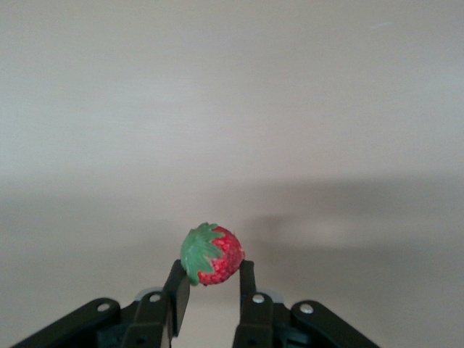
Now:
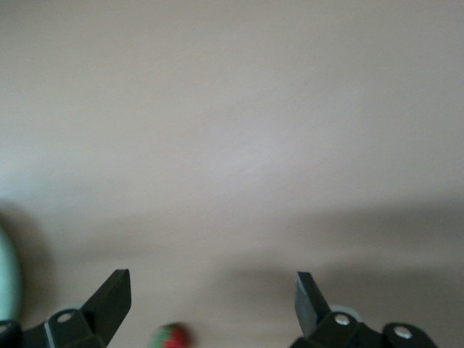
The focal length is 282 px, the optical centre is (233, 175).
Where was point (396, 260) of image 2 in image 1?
[91, 269]
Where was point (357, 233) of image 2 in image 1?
[65, 244]
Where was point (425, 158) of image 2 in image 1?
[116, 191]
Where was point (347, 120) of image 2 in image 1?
[64, 149]
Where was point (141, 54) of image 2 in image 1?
out of view
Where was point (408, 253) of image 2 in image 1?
[99, 264]
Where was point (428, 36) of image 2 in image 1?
[127, 90]
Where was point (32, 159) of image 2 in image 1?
out of view
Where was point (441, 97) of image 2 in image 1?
[131, 143]
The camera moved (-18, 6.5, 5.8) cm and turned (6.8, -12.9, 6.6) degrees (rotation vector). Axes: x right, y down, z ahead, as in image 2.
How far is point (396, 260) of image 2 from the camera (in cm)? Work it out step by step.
In image 1: (91, 269)
Lens distortion: small
Corrected for the turn = (91, 269) rotated by (-6.8, 12.9, -6.6) degrees = (172, 311)
Disparity in x = 172 - 396 = -224 px
Pixels from centre = 172 - 233 = -61 px
Depth = (focal length * move right - pixels from centre * move ahead) / disparity = (282 * (-18) - (-61) * 5.8) / (-224) = (-5076 - (-353.8)) / (-224) = -4722.2 / (-224) = 21.1 cm
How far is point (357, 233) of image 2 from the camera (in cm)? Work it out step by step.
In image 1: (65, 244)
Lens distortion: small
Corrected for the turn = (65, 244) rotated by (-6.8, 12.9, -6.6) degrees = (147, 287)
Disparity in x = 147 - 357 = -210 px
Pixels from centre = 147 - 233 = -86 px
Depth = (focal length * move right - pixels from centre * move ahead) / disparity = (282 * (-18) - (-86) * 5.8) / (-210) = (-5076 - (-498.8)) / (-210) = -4577.2 / (-210) = 21.8 cm
